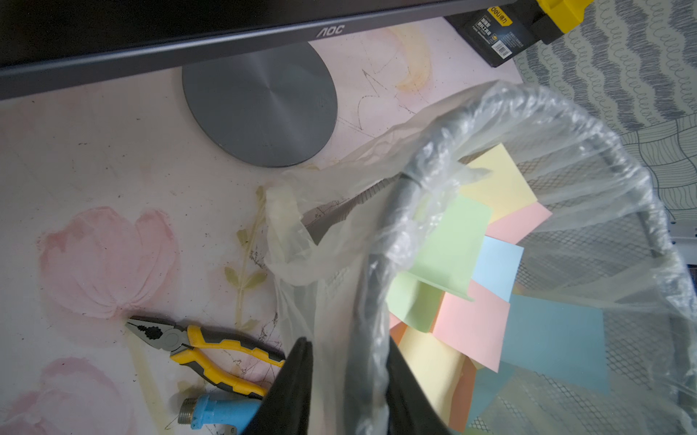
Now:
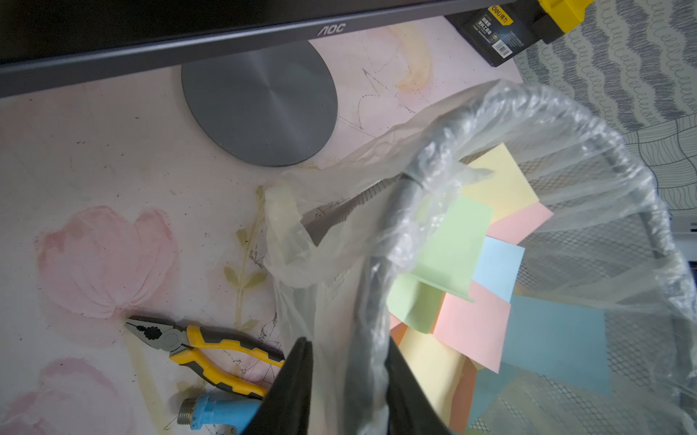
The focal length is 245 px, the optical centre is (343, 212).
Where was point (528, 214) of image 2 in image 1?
[527, 214]
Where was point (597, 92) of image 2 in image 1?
[597, 92]
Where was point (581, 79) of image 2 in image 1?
[581, 79]
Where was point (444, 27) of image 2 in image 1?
[444, 28]
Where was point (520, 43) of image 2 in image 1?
[519, 44]
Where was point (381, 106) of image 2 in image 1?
[381, 107]
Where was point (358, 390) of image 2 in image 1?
[355, 386]
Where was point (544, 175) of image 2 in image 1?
[542, 175]
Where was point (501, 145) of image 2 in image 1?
[499, 145]
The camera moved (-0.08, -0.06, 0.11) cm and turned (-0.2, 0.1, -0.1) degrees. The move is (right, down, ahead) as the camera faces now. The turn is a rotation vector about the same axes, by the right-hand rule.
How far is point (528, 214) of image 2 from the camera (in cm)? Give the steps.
Same point in image 1: (527, 214)
Lens distortion: small
Corrected for the turn = (527, 214) rotated by (0.2, -0.1, 0.1) degrees = (526, 213)
Parallax in x = 526 - 528 = -2 px, too small to triangulate
Depth ≈ 18.9 cm
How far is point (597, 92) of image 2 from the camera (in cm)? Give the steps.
Same point in image 1: (597, 92)
Lens distortion: small, but non-square pixels can throw off triangulation
Depth ≈ 58.8 cm
